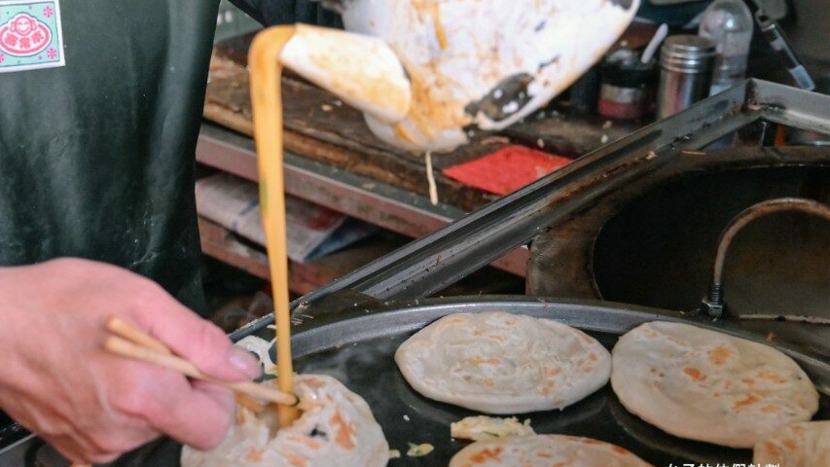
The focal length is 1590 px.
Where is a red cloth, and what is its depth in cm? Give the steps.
Position in the image: (507, 168)
Edges: (449, 177), (571, 159)
Size in pixels = √((571 - 449)² + (177 - 159)²) = 123 px
Physical size ≈ 13.2 cm
Depth = focal length × physical size / size in pixels = 1590 × 13.2 / 123 = 170.6 cm
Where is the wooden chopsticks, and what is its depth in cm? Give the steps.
Position in the image: (167, 360)
Edges: (108, 329), (293, 405)
Size in pixels = √((293 - 108)² + (405 - 329)²) = 200 px
Physical size ≈ 12.0 cm
Depth = focal length × physical size / size in pixels = 1590 × 12.0 / 200 = 95.4 cm
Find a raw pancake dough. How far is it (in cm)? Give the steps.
Position in the image: (502, 362)
Edges: (395, 357), (609, 367)
Size in pixels = √((609 - 395)² + (367 - 357)²) = 214 px
Physical size ≈ 15.8 cm
Depth = focal length × physical size / size in pixels = 1590 × 15.8 / 214 = 117.4 cm
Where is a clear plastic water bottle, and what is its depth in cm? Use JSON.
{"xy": [729, 33], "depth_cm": 184.0}
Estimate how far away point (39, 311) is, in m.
0.96
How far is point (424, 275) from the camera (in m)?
1.25
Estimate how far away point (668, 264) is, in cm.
139.5
